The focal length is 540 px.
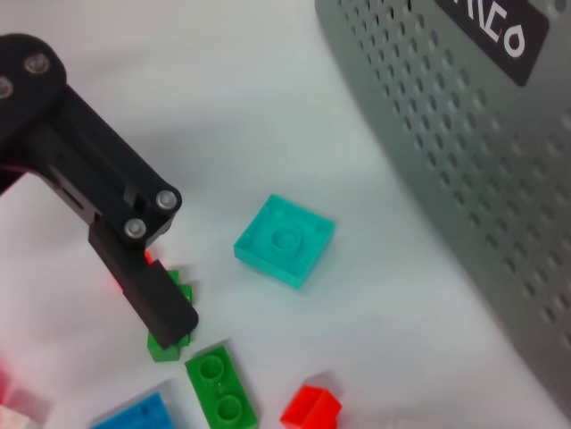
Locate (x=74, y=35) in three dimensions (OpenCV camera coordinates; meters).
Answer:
(-0.122, -0.103, 0.308)

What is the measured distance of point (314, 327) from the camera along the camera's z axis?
8.46 inches

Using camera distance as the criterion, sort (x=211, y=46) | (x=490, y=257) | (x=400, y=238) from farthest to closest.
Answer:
(x=211, y=46)
(x=400, y=238)
(x=490, y=257)

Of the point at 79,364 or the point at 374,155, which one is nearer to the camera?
the point at 79,364

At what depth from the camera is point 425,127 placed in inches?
8.37

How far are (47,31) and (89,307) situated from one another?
17.8 cm

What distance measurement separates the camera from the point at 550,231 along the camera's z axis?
0.538ft

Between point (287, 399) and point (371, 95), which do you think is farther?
point (371, 95)

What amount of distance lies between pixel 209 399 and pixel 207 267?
57mm

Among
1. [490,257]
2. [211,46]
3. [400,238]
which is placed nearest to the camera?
[490,257]

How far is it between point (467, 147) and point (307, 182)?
0.09 m

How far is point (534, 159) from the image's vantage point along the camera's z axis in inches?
6.32

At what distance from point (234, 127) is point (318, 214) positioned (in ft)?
0.22

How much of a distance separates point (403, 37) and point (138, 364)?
0.16m

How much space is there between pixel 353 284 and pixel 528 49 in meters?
0.11

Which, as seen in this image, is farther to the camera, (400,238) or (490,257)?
(400,238)

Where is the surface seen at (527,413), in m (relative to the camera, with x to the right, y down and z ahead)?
(0.086, 0.071, 0.198)

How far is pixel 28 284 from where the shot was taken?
0.731ft

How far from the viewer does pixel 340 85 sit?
0.29 metres

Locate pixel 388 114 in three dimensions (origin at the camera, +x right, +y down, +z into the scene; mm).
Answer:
(43, -46, 240)

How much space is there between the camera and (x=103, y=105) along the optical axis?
0.28 meters

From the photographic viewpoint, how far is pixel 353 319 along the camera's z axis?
21.7 cm

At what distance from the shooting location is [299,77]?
0.963 ft
